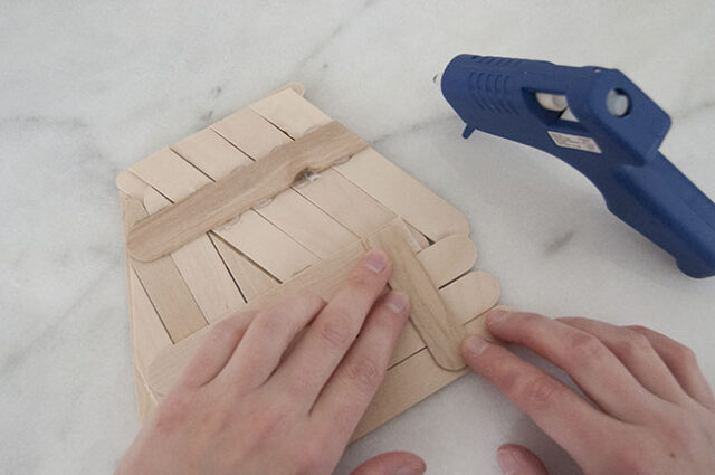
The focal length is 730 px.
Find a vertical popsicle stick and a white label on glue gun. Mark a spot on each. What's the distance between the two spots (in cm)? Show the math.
Vertical popsicle stick: at (369, 170), depth ≈ 31.6 cm
White label on glue gun: at (574, 142), depth ≈ 26.3 cm
Difference in the image plane ≈ 7.4 cm
Depth difference = 31.6 - 26.3 = 5.3 cm
Straight-line distance = sqrt(difference in the image plane^2 + depth difference^2) = sqrt(7.4^2 + 5.3^2) = 9.1 cm
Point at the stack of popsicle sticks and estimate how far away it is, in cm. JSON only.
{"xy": [288, 244], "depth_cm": 30.0}
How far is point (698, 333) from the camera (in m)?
0.279
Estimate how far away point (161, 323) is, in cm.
29.0
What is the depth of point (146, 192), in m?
0.321
